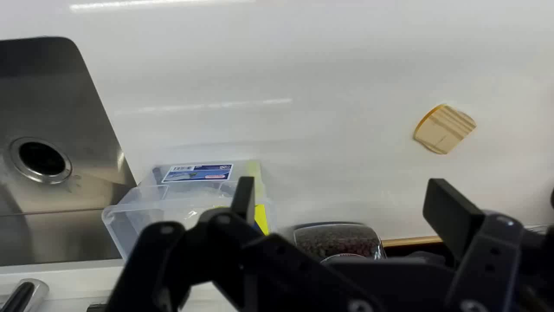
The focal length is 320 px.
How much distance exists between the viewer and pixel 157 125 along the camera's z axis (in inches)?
16.48

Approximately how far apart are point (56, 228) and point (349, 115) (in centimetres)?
50.8

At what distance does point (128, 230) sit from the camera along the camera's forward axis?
37.3cm

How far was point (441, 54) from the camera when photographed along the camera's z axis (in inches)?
14.83

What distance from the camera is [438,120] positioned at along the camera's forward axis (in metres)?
0.43

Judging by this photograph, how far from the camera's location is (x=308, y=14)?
1.128ft

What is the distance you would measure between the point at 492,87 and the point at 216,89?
34.9 cm

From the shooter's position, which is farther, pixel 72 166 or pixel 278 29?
pixel 72 166

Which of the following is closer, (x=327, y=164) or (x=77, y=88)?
(x=77, y=88)

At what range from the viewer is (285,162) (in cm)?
46.3

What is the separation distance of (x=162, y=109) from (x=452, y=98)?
14.74 inches

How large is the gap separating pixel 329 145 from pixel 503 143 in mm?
252

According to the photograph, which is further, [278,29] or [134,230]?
[134,230]

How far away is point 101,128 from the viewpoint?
0.42 meters

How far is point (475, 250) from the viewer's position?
91mm

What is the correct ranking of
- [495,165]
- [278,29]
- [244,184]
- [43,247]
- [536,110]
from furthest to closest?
[43,247]
[495,165]
[536,110]
[278,29]
[244,184]

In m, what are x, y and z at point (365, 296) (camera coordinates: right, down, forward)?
(0.019, 0.031, 0.072)

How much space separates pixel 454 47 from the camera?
0.37 metres

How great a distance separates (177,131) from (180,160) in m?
0.05

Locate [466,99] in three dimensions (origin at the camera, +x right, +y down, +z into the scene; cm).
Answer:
(24.3, -7.5, 41.3)

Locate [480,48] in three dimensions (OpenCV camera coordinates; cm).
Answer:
(23.7, -12.8, 37.4)

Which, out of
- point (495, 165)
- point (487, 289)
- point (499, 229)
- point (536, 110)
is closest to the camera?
point (487, 289)

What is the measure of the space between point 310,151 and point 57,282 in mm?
546
